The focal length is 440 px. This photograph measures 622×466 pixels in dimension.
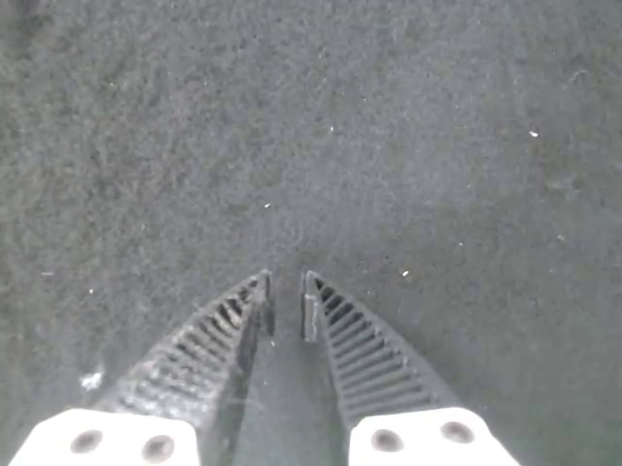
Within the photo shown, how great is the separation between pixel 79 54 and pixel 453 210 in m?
0.142

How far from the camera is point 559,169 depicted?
0.145m

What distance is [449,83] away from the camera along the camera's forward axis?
148 mm

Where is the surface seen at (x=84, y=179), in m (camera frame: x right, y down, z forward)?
(-0.078, -0.017, 0.157)

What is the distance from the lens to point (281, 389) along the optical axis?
0.142 m

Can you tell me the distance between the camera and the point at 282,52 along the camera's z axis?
15.3 cm

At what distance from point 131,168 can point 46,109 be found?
38mm

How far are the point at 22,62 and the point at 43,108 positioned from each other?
0.019 metres

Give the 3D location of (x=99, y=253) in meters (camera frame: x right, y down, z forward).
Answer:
(-0.072, 0.010, 0.156)

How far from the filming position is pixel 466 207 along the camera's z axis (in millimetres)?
147

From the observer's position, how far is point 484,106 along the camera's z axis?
147 millimetres

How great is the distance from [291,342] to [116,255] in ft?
0.226

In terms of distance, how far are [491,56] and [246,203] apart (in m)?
0.096

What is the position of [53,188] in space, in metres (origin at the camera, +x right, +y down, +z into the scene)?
(-0.089, -0.013, 0.157)

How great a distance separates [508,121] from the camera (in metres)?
0.146

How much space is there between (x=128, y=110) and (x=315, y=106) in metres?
0.066

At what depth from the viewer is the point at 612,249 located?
0.471 feet

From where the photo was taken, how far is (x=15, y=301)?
0.514 feet
